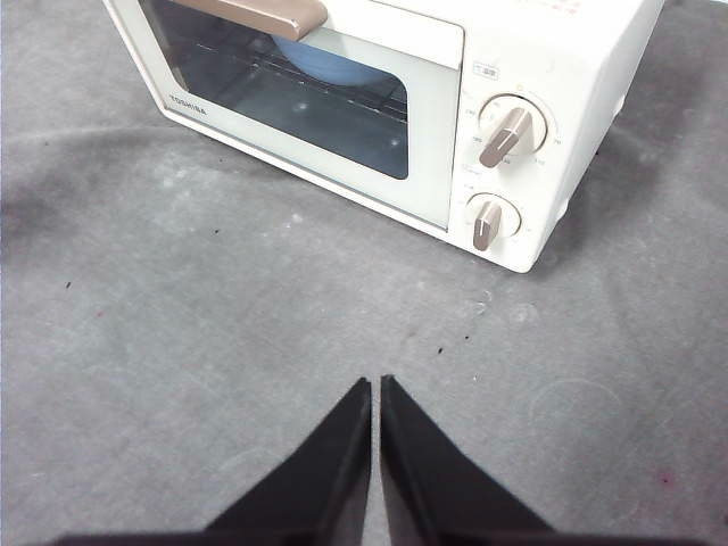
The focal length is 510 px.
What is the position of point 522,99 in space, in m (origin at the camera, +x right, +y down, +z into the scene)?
(0.073, -0.084, 0.251)

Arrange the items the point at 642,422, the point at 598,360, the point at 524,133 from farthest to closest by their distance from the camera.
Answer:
the point at 598,360, the point at 642,422, the point at 524,133

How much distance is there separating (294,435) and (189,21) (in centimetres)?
33.9

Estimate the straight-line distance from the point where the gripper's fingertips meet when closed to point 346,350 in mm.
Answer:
252

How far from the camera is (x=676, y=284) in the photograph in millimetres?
385

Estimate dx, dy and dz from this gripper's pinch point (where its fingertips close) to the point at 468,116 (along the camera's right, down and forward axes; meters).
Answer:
(0.050, -0.114, 0.156)

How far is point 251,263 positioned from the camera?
1.376 feet

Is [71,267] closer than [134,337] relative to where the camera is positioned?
No

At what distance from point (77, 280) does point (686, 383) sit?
0.462 metres

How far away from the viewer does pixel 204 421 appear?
0.352 meters

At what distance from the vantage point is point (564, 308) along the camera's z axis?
0.380 m

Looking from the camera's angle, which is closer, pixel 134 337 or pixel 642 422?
pixel 642 422

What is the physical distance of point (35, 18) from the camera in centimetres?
63.8

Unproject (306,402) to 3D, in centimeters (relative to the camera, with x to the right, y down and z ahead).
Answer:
(-4.6, 9.0, 35.4)

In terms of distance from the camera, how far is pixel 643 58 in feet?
1.725

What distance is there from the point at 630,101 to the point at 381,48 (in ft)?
1.054

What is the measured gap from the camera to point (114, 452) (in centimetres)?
34.4

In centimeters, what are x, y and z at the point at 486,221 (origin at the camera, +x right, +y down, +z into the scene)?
(6.9, -3.1, 31.2)

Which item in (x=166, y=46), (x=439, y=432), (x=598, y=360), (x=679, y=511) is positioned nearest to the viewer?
(x=439, y=432)

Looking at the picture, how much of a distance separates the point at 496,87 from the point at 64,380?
0.353m

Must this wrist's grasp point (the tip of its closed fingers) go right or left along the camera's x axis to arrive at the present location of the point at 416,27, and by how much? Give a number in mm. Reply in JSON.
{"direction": "right", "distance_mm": 21}

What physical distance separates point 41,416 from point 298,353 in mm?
183

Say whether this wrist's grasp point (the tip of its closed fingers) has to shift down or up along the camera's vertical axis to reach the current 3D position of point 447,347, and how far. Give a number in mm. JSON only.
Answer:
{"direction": "down", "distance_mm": 25}

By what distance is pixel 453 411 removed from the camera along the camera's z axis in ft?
1.130

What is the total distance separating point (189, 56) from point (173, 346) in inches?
9.79

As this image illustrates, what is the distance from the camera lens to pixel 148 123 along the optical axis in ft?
1.702

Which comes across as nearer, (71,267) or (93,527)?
(93,527)
